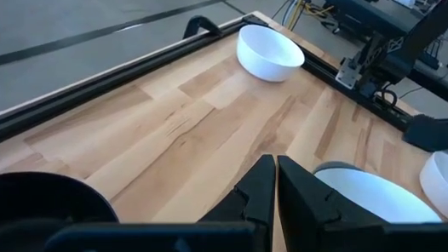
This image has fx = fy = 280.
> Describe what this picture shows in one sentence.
A robot's dark gripper is held over a wooden tabletop with white bowls and a dark round object on it, and some black equipment with cables is in the background.
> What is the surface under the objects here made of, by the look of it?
Light wood planks
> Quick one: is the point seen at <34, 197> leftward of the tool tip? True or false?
True.
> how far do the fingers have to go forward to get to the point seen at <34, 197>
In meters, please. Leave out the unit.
0.113
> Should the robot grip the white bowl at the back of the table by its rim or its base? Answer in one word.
Rim
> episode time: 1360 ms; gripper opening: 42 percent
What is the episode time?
The episode time is 1360 ms.
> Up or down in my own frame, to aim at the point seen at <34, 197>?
down
